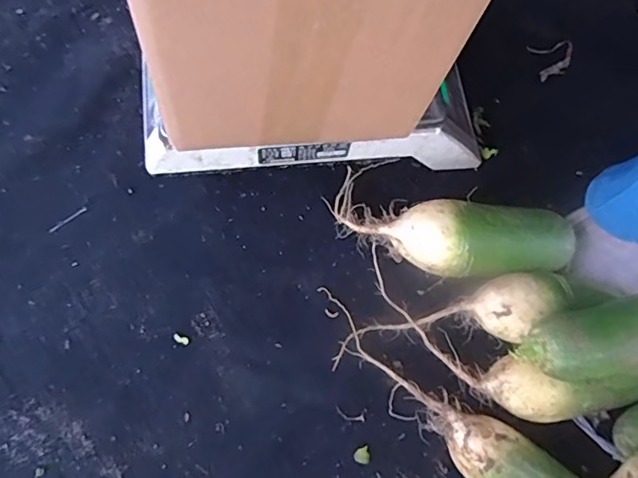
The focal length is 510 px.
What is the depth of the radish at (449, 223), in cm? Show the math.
Endpoints: (321, 198), (574, 252)
Actual size ≈ 22.9 cm
Size in the image = √((574 − 321)² + (252 − 198)²) = 259 px
Distance = focal length × actual size / size in the image = 510 × 22.9 / 259 = 45.1 cm
